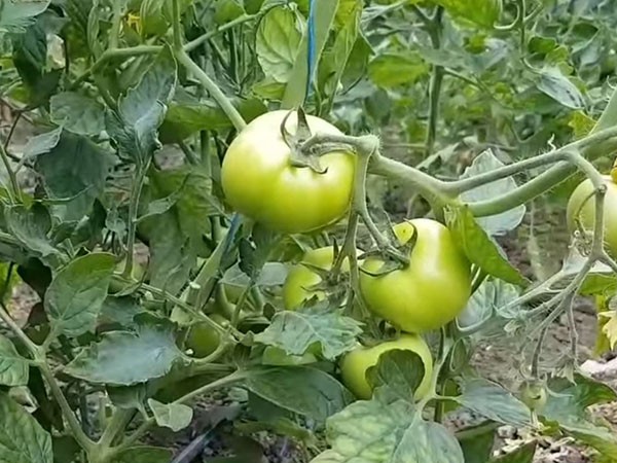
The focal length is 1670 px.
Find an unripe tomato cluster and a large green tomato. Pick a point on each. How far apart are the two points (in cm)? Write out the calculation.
Unripe tomato cluster: at (323, 208), depth ~ 89.6 cm
Large green tomato: at (284, 180), depth ~ 88.2 cm
Offset across the image ~ 2.5 cm
Depth offset = 89.6 - 88.2 = 1.4 cm
Straight-line distance = sqrt(offset across the image**2 + depth offset**2) = sqrt(2.5**2 + 1.4**2) = 2.9 cm
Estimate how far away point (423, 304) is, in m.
0.92
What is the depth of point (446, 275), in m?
0.93
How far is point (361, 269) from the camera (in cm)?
93.9
